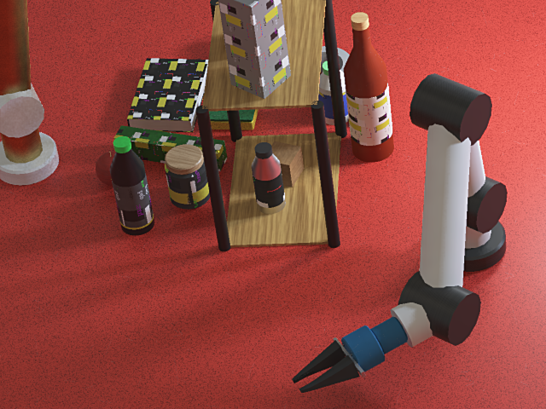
1. the depth at the book located at (168, 95)?
1: 455 cm
2: 274 cm
1
2. the depth at the bottle located at (268, 180)?
1: 187 cm
2: 426 cm
3: 283 cm
2
3. the depth at the surface at (132, 167)?
1: 423 cm
2: 237 cm
3: 753 cm
4: 133 cm
1
4. the depth at the surface at (10, 83)?
1: 199 cm
2: 941 cm
3: 432 cm
3
5. the depth at the surface at (386, 125)?
1: 206 cm
2: 436 cm
3: 46 cm
4: 98 cm
2
6. the depth at the surface at (179, 100)?
1: 114 cm
2: 454 cm
3: 228 cm
2
7. distance from camera to the surface at (327, 64)?
1: 1842 cm
2: 443 cm
3: 903 cm
4: 217 cm
2
8. Could you tell me how far apart the book located at (168, 95) and the surface at (386, 125) really are?
1: 19 cm
2: 68 cm
3: 29 cm
4: 45 cm
4
